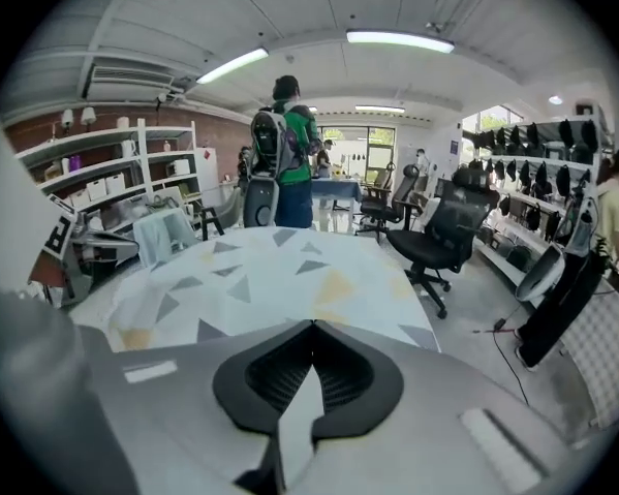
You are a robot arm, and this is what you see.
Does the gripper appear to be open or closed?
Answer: Closed, or nearly so
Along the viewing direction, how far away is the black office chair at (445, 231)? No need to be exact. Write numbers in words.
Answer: One thousand twelve millimetres.
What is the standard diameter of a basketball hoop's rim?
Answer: 18 inches (about 46 cm)
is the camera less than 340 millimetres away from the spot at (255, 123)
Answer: Nope.
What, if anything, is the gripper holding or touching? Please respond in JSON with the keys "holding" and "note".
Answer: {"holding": "unclear", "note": "A pale, pointed shape is visible between the dark gripper parts, but it is not clear whether it is a held object."}
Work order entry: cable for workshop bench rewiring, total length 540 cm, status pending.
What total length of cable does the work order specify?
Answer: The work order specifies a total cable length of 540 cm.
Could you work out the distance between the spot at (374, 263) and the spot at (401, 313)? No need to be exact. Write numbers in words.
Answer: One hundred thirty-five millimetres.
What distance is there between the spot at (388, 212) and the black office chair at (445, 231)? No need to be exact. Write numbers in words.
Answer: Eight hundred twenty-three millimetres.
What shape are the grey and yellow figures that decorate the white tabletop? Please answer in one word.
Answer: Triangular
